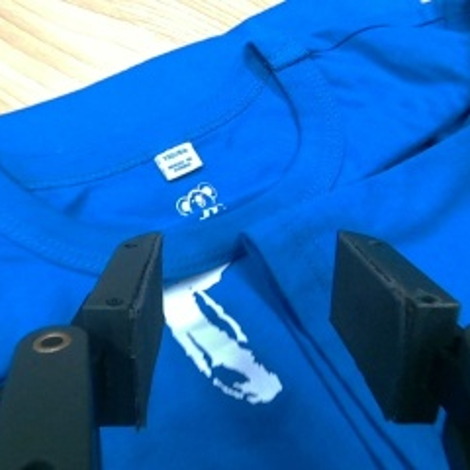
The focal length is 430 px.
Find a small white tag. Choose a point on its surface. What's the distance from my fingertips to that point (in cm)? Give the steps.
Where the fingertips would meet: at (242, 259), depth ≈ 11.2 cm
Small white tag: at (179, 161), depth ≈ 16.1 cm
Ahead = object depth − fingertip depth = 16.1 − 11.2 = 4.9 cm
Right of the fingertips ≈ -2.0 cm
Down from the fingertips ≈ -3.4 cm
Total distance = √(ahead² + right² + down²) = √(4.9² + (-2.0)² + (-3.4)²) = 6.3 cm
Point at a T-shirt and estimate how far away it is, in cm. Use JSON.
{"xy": [335, 120], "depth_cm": 16.8}
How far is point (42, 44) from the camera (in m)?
0.194
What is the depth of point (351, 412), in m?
0.129
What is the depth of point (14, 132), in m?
0.159
